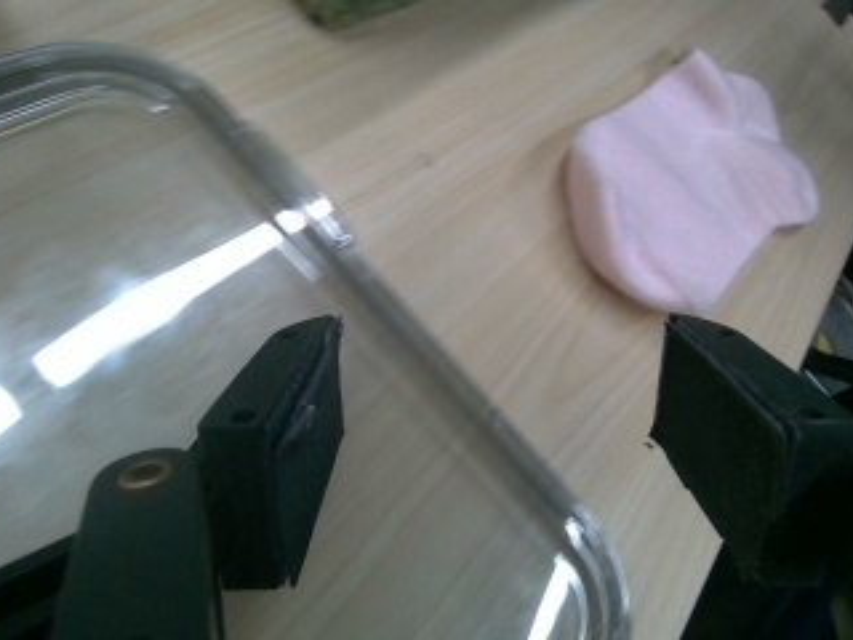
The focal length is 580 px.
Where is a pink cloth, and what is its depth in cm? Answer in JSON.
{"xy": [686, 180], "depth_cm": 23.4}
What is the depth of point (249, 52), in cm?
16.2
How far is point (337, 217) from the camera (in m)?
0.157
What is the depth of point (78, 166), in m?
0.130
